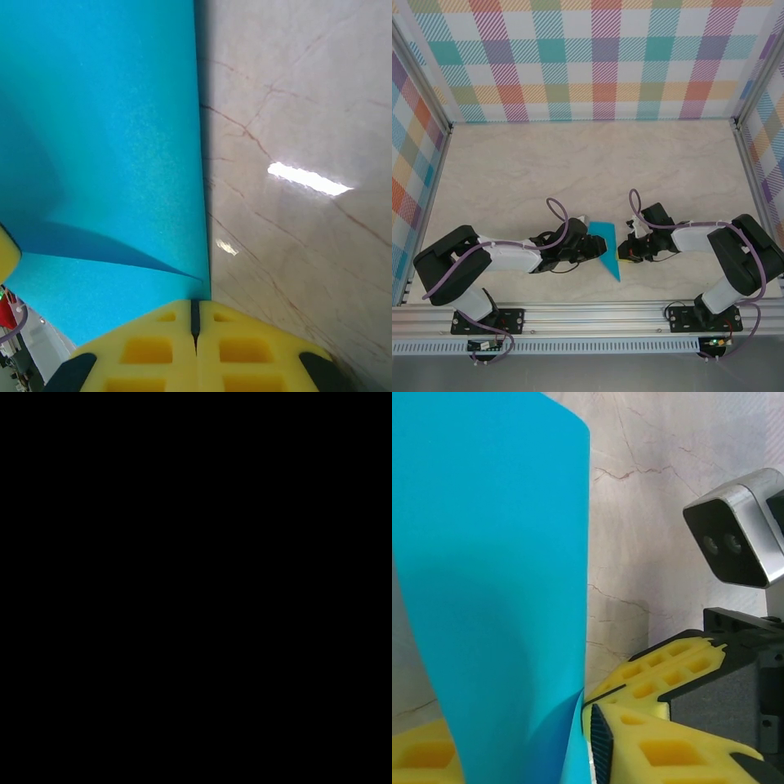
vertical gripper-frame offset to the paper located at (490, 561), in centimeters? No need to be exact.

Shift 4 cm up to line up.

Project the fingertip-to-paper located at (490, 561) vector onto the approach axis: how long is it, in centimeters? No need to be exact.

The paper located at (490, 561): 1 cm.

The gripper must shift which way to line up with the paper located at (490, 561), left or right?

Should be left.

